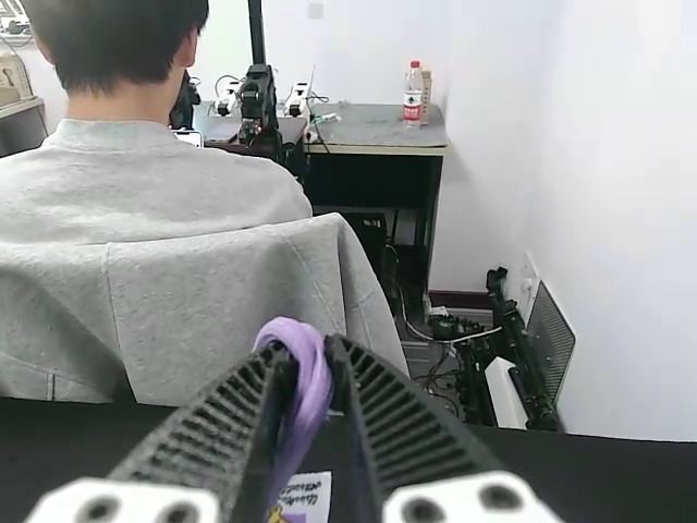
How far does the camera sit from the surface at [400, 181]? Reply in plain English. Roughly 200.4 centimeters from the viewpoint.
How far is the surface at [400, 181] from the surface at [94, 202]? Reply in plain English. About 155.6 centimeters apart.
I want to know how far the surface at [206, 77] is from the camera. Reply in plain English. Roughly 199.4 centimeters.
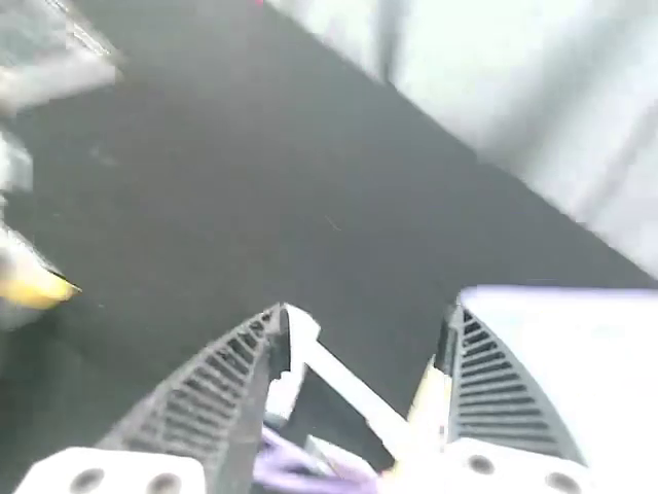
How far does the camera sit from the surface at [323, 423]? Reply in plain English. Roughly 24.5 centimeters from the viewpoint.
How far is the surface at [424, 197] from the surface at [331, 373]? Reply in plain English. About 19.6 centimeters apart.
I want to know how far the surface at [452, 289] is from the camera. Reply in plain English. Roughly 33.4 centimeters.
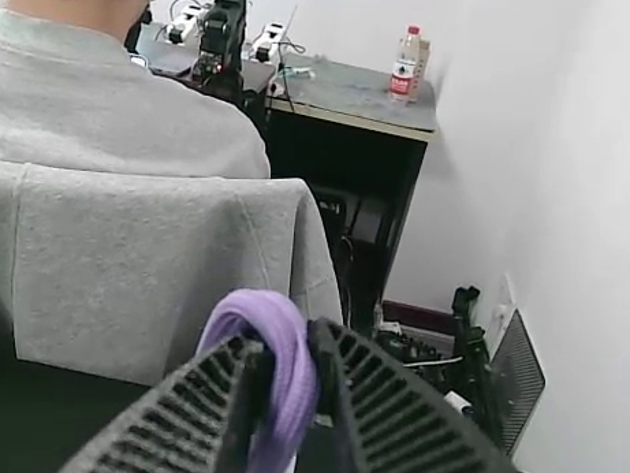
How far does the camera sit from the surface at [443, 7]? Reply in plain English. Roughly 211.0 centimeters from the viewpoint.
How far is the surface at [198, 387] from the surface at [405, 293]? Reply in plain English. About 237.5 centimeters apart.
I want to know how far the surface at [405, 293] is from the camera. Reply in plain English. Roughly 244.5 centimeters.
